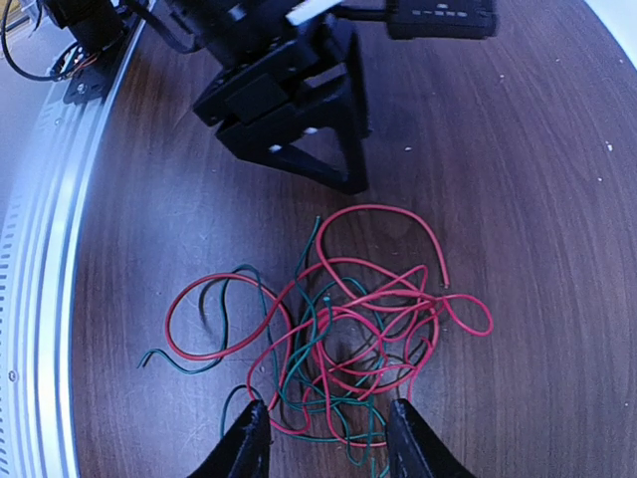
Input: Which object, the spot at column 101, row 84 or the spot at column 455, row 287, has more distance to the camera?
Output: spot at column 101, row 84
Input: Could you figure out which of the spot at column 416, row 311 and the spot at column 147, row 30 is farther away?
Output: spot at column 147, row 30
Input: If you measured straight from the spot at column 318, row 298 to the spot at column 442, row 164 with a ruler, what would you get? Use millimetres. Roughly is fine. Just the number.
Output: 143
